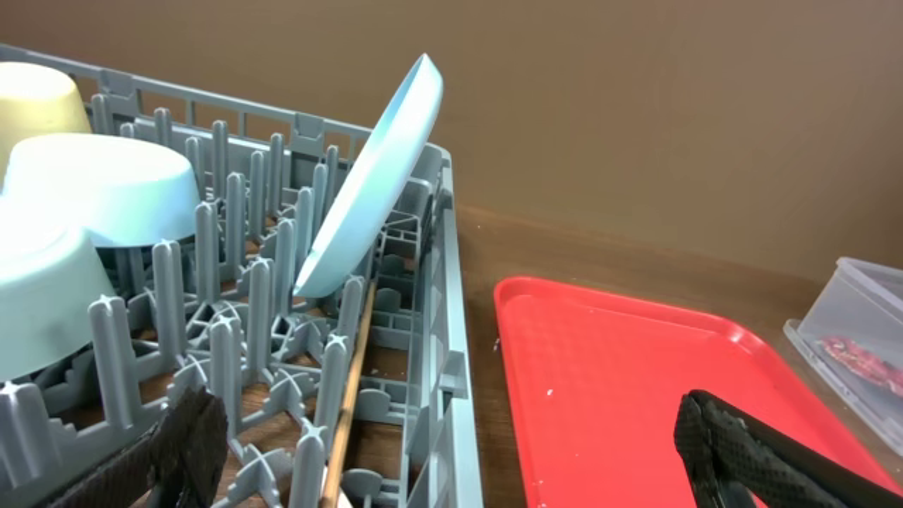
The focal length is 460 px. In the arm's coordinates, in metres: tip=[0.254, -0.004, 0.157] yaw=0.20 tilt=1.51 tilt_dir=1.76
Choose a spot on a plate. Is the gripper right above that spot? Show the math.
Plate: at (370, 178)
Spot straight below the gripper: below the picture
Gap right in the picture ≈ -0.039 m
Gap up in the picture ≈ 0.156 m
Picture right, in the arm's axes = (cos(yaw), sin(yaw)) = (cos(0.20), sin(0.20)) = (0.980, 0.199)
Picture up, in the arm's axes = (-sin(yaw), cos(yaw)) = (-0.199, 0.980)
Move = gap right × picture right + gap up × picture up = -0.039 × (0.980, 0.199) + 0.156 × (-0.199, 0.980) = (-0.069, 0.145) m
Goal = tip + move = (0.254, -0.004) + (-0.069, 0.145) = (0.185, 0.141) m
Distance to move = √((-0.069)² + 0.145²) = 0.161 m
Lined up (within 0.02 m)? 0.161 ≥ 0.02, so no
